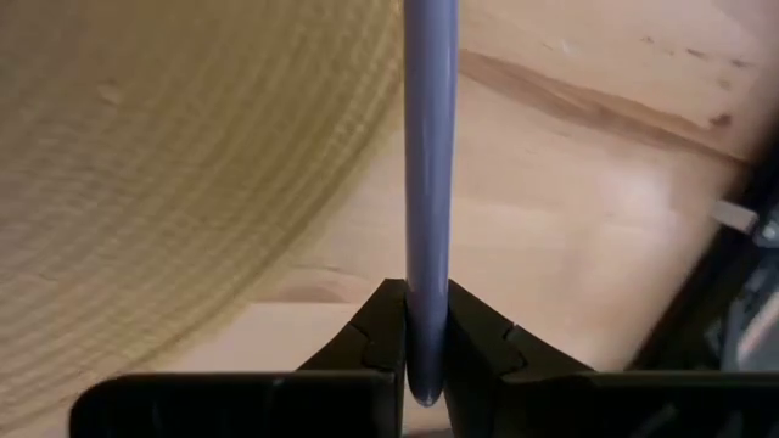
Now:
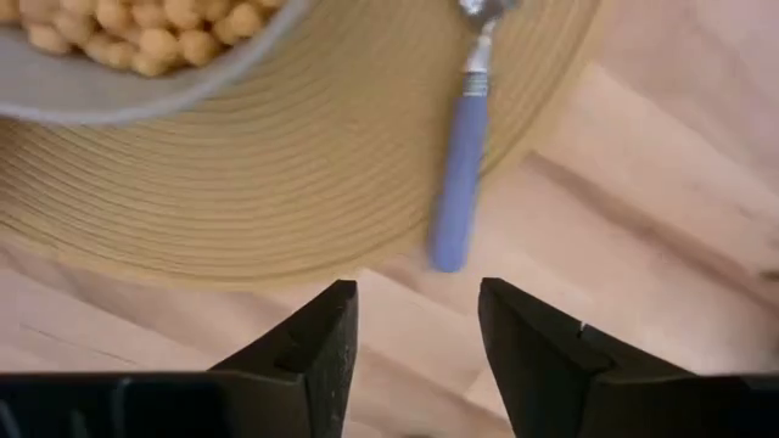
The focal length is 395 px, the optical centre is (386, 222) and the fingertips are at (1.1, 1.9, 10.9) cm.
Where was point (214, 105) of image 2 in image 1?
out of view
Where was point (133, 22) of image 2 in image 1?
out of view
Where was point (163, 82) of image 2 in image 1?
out of view
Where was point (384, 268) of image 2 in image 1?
[279, 293]
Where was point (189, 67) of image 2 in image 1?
out of view
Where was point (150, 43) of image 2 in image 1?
out of view
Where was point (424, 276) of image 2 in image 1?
[341, 280]
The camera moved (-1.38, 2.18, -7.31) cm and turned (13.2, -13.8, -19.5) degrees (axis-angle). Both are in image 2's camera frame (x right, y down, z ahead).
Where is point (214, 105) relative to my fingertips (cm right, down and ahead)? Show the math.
Match in image 1: out of view, so can't triangulate
Estimated depth ≈ 17.4 cm
Right of the camera = (x - centre x) · depth / focal length = (214 - 386) · 17.4 / 395 = -7.6 cm
Down from the camera = (y - centre y) · depth / focal length = (105 - 222) · 17.4 / 395 = -5.2 cm
From the fingertips = (right, down, depth) - fingertips = (-7.6, -5.2, 17.4) - (1.1, 1.9, 10.9) = (-8.7, -7.1, 6.5) cm
Is that point where the fingertips would close? no
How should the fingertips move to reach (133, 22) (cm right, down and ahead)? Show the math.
Match in image 1: out of view, so can't triangulate
Estimated depth ≈ 13.0 cm
Right of the camera ≈ -8.5 cm
Down from the camera ≈ -6.7 cm
From the fingertips = (right, down, depth) - fingertips = (-8.5, -6.7, 13.0) - (1.1, 1.9, 10.9) = (-9.6, -8.6, 2.1) cm
Is that point where the fingertips would close? no
